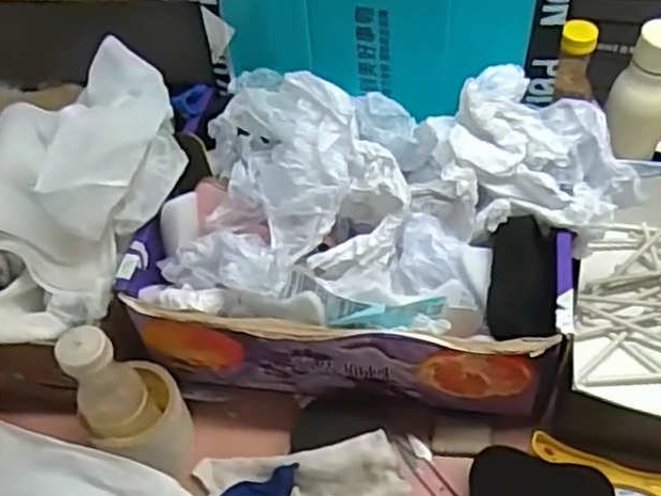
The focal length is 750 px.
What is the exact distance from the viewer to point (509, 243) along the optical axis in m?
0.671

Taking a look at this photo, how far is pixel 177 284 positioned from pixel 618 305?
0.465m

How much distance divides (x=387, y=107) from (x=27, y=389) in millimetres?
456

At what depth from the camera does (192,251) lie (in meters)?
0.715

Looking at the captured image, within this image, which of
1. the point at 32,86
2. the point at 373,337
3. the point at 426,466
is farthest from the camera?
the point at 32,86

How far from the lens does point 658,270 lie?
799 millimetres

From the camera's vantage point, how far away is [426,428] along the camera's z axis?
28.25 inches

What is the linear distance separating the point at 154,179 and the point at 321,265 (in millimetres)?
175

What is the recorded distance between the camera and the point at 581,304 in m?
0.797

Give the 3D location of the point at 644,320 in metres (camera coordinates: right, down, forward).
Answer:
(0.329, 0.076, 0.757)

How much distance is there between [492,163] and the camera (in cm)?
67.8

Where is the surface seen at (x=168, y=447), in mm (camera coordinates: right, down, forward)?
(-147, 183, 685)

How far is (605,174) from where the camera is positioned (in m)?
0.688

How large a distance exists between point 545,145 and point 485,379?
0.225 m

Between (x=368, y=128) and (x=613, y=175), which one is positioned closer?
(x=613, y=175)

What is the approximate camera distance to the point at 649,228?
0.824 m

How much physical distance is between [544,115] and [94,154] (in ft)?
1.333

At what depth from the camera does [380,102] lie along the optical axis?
75.8cm

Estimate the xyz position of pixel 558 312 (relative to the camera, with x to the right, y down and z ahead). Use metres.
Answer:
(0.193, 0.054, 0.616)

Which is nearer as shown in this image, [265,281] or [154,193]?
[265,281]

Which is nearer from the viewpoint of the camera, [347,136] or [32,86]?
[347,136]

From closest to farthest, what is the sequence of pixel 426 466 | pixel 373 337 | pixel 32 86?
pixel 373 337
pixel 426 466
pixel 32 86

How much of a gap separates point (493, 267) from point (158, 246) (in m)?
0.318
